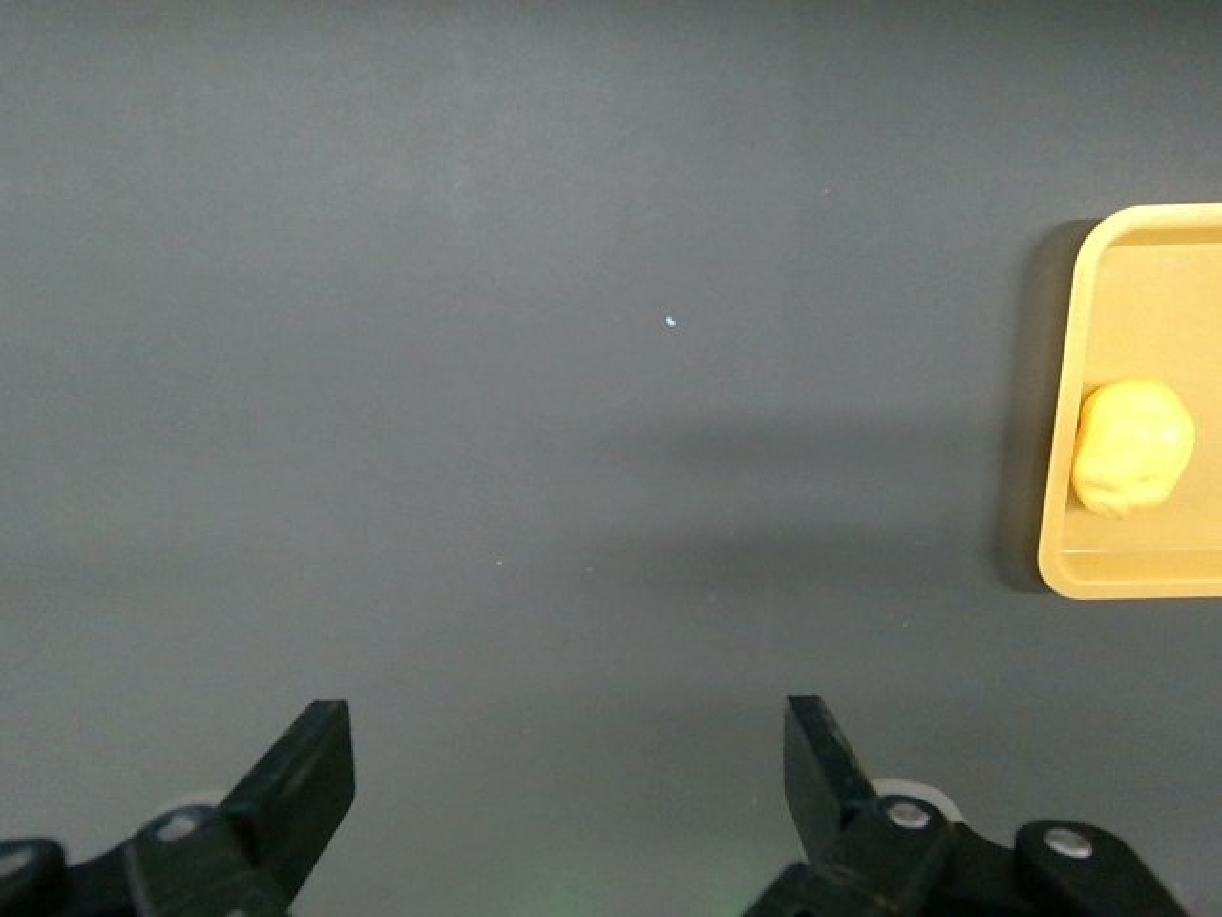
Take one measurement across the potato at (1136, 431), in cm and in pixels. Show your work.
True size ≈ 8.6 cm
Edges: (1126, 514), (1143, 381)
Size in the image = √((1143 - 1126)² + (514 - 381)²) = 134 px
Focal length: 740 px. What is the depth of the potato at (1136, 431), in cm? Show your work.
Depth = focal length · true size / size in the image = 740 · 8.6 / 134 = 47.5 cm
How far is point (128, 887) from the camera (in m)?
0.096
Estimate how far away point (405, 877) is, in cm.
63.2
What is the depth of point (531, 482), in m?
0.533
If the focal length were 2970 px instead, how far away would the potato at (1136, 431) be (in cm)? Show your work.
Depth = focal length · true size / size in the image = 2970 · 8.6 / 134 = 190.6 cm
